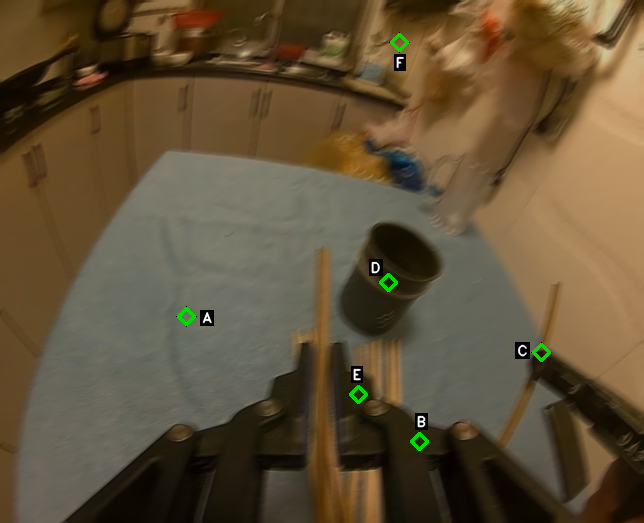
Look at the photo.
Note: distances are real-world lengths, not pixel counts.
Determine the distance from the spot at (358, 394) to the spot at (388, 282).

Approx. 7.0 inches.

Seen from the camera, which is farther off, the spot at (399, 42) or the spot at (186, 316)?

The spot at (399, 42).

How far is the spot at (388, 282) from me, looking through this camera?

Approx. 10.1 inches.

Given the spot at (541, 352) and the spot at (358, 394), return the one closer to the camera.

The spot at (358, 394).

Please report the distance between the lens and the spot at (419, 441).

Approx. 2.4 inches.

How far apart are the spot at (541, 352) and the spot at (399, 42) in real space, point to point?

Approx. 71.7 inches.

